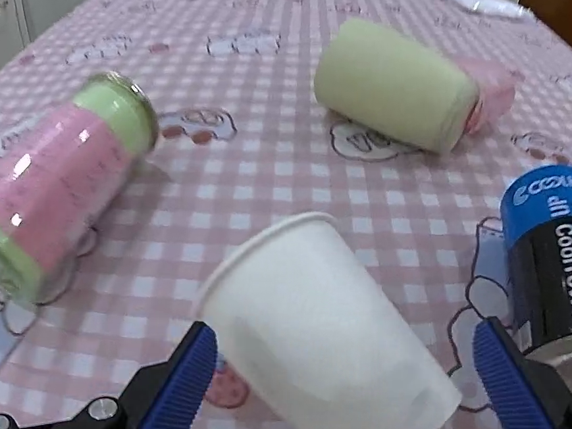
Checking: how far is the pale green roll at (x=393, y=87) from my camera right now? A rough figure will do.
Looks like 0.26 metres.
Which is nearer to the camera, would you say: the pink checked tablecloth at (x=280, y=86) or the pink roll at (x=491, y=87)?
The pink roll is in front.
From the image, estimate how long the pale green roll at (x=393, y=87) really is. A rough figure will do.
It's about 0.11 metres long.
